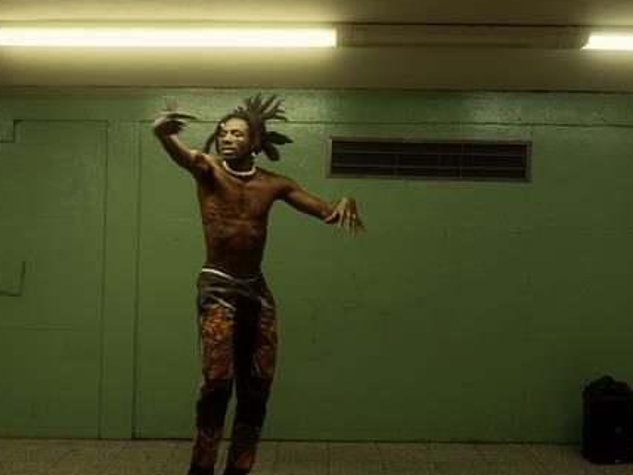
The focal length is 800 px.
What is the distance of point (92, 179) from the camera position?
18.6 feet

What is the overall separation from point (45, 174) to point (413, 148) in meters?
2.60

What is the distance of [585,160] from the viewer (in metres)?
5.63

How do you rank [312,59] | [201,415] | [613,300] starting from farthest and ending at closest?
[613,300] > [312,59] > [201,415]

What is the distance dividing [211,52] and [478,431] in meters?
3.12

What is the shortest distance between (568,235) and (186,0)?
319cm

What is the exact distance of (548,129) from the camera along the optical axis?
5.64 m

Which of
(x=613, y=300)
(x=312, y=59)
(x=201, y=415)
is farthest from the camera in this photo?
(x=613, y=300)

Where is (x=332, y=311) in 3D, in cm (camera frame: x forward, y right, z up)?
(560, 11, -52)

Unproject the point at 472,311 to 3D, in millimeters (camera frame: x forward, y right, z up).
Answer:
(5604, 1100, -524)

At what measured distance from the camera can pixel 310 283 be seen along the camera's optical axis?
5.61 metres

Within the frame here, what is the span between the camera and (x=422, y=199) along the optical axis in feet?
18.4

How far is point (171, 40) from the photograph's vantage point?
4.39 meters

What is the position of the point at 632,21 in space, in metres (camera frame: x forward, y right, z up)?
(3.97, 1.57, 1.08)

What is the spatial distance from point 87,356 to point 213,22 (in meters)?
2.65

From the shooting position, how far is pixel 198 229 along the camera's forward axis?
562cm

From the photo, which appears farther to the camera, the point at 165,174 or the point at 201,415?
the point at 165,174

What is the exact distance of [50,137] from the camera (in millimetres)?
5671

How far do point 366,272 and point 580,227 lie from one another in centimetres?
154

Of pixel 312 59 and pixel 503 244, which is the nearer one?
pixel 312 59

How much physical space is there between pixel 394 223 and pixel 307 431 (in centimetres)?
157

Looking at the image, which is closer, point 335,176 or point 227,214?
point 227,214

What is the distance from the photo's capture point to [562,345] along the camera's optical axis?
18.3 feet
